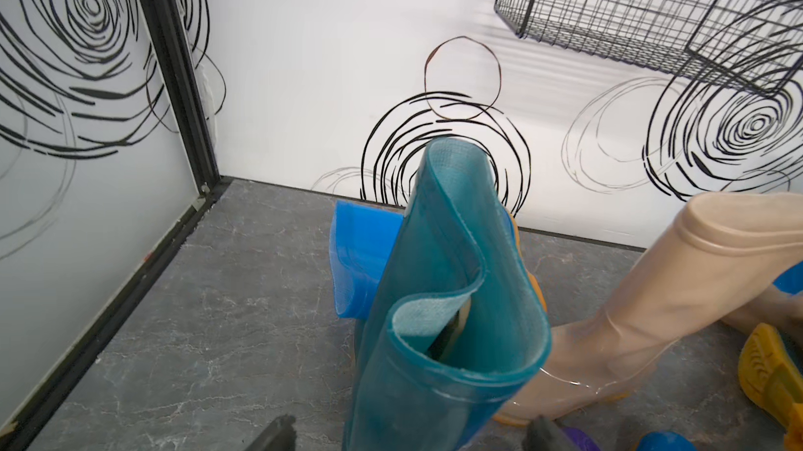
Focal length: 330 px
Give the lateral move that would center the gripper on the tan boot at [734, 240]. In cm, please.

right: 20.6 centimetres

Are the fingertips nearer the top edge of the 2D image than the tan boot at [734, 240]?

no

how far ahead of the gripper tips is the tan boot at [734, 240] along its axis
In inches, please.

4.9 inches

